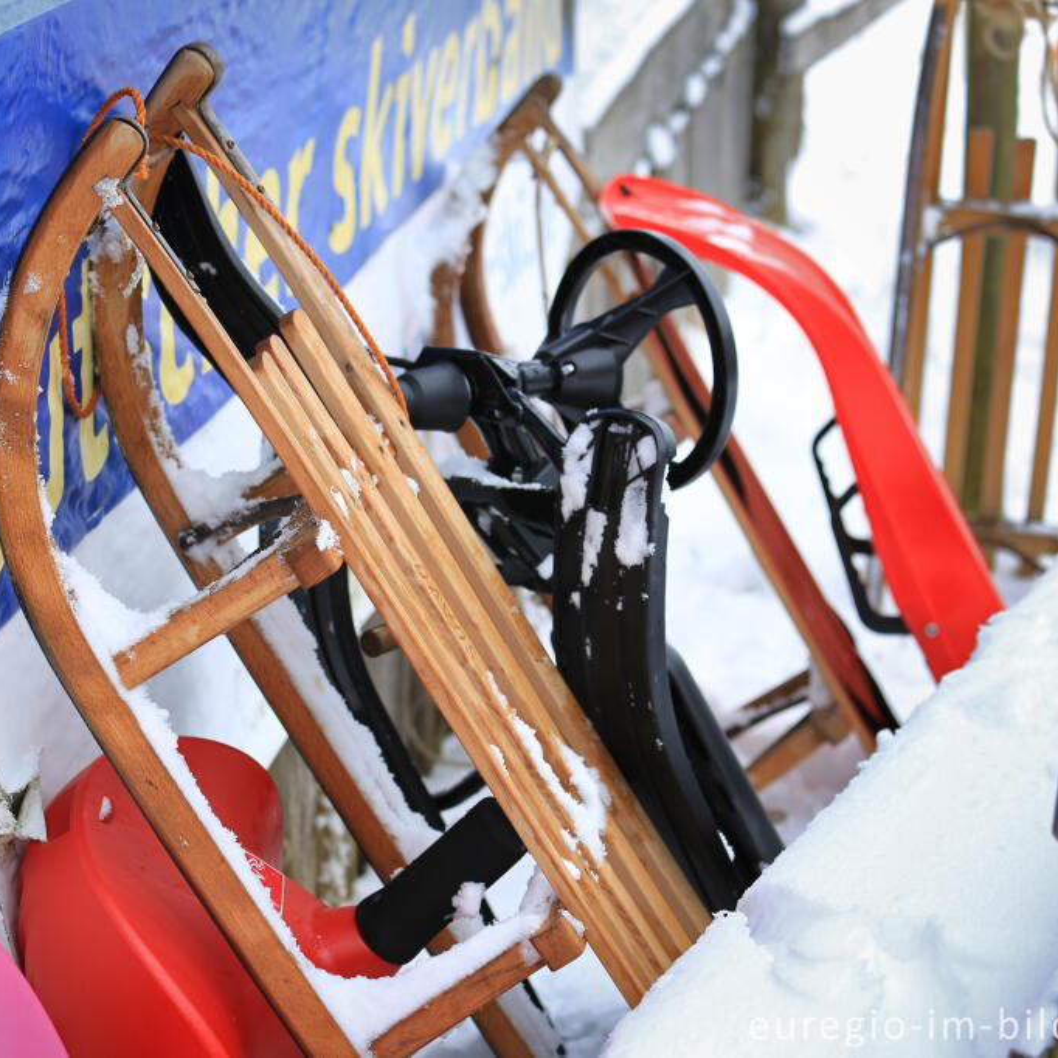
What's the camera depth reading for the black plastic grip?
Approximately 1.79 m.

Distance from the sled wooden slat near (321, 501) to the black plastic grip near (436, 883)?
Roughly 0.34 m.

